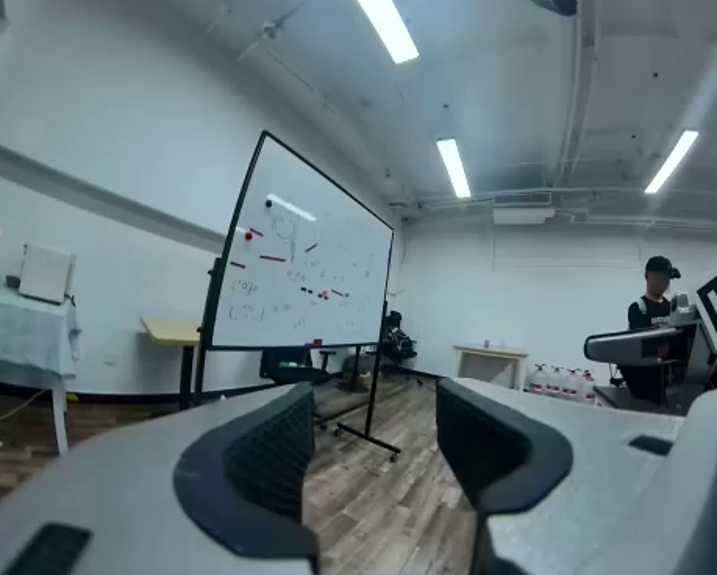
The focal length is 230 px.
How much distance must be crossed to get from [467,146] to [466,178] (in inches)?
21.70

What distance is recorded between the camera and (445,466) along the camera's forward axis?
1532 mm

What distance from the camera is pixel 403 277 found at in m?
5.043

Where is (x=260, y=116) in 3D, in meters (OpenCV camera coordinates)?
(-1.067, -1.779, 2.046)

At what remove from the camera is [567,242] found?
337.5 cm

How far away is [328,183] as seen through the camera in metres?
1.285

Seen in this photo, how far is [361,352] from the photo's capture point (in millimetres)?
4023

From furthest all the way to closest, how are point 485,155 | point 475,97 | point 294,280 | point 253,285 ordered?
point 485,155 → point 475,97 → point 294,280 → point 253,285

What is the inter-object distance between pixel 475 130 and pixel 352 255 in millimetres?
2583

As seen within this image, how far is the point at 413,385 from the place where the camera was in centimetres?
383.5

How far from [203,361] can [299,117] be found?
113.07 inches

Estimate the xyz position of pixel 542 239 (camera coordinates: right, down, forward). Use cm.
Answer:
(345.1, -85.5, 364.2)

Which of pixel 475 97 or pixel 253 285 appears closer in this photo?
pixel 253 285

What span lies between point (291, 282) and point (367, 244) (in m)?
0.715

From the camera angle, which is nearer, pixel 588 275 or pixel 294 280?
pixel 294 280

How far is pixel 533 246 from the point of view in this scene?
372.5cm

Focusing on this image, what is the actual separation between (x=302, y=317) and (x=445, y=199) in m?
3.879

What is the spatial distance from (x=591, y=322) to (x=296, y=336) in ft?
15.381

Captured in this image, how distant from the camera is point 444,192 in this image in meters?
4.097

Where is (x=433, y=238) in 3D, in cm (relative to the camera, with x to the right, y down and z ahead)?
(160.9, -105.3, 483.5)

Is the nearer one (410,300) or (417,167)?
(417,167)

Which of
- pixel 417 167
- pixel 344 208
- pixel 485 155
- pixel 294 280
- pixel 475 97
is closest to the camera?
pixel 294 280

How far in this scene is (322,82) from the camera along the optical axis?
6.965 ft
